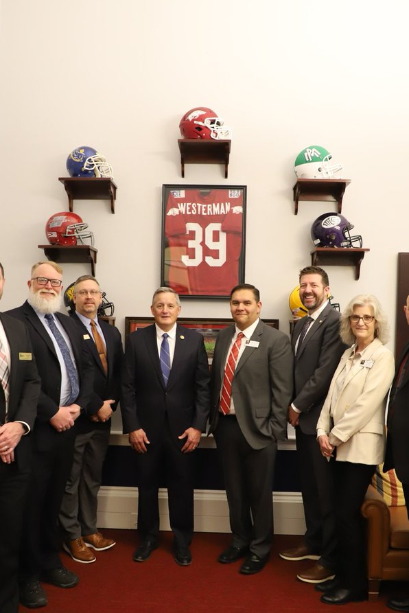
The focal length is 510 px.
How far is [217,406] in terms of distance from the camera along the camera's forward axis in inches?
134

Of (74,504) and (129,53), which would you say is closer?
(74,504)

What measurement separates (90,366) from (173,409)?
1.99ft

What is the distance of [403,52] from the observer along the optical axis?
4.10m

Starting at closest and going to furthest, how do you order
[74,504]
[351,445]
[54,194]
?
[351,445] < [74,504] < [54,194]

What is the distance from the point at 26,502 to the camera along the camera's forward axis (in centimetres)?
274

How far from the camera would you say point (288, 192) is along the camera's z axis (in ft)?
13.3

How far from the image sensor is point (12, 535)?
245 cm

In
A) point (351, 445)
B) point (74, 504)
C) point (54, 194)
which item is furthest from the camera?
point (54, 194)

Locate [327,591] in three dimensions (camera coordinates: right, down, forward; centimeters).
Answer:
(72, 166, 292)

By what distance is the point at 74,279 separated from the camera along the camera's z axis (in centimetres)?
404

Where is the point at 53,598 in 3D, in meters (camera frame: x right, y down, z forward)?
(-0.86, 1.65, 2.82)

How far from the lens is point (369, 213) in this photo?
405cm

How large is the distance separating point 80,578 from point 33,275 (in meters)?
1.87

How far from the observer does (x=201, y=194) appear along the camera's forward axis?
4.05 meters

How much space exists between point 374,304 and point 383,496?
1365 mm

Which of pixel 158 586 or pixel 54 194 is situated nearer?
pixel 158 586

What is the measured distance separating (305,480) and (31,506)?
1735mm

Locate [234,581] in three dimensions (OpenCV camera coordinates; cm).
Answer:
(18, 170, 308)

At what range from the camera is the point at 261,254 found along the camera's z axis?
405 centimetres

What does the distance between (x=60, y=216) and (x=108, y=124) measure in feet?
2.84

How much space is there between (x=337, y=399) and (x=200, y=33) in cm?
302

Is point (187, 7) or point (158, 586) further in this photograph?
point (187, 7)
